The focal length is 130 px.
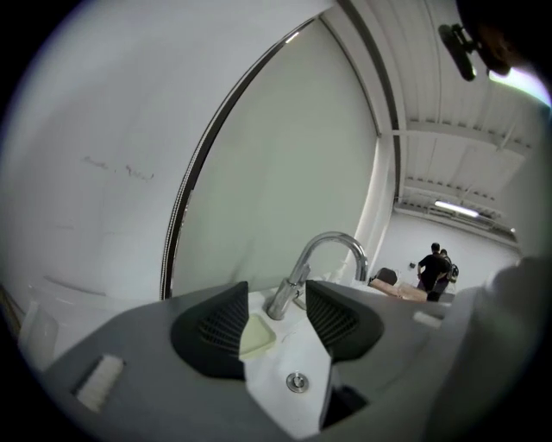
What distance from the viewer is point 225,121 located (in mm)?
280

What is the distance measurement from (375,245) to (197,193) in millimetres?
2501

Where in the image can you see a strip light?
(457, 208)

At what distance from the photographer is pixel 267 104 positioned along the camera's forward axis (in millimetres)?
337

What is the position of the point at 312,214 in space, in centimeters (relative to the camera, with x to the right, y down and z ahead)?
(16.8, -2.6, 63.4)

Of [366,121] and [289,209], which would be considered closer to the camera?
[289,209]

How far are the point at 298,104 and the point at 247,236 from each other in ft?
1.767

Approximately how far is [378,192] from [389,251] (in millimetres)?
3196

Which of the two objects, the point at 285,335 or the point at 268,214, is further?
the point at 268,214

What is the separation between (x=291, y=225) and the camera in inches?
21.40

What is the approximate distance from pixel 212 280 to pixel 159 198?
0.318 meters

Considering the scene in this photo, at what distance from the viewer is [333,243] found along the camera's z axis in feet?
3.021

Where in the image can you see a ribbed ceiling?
(457, 164)

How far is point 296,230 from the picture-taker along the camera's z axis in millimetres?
574

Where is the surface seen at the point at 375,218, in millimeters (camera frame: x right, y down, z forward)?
(1043, -9, 1216)

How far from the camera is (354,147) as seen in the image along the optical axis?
81.7 centimetres

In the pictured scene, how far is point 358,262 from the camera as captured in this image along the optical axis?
0.719 ft

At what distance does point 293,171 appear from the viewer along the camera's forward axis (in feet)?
1.574

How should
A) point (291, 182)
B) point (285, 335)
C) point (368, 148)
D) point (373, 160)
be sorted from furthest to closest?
point (373, 160) → point (368, 148) → point (291, 182) → point (285, 335)
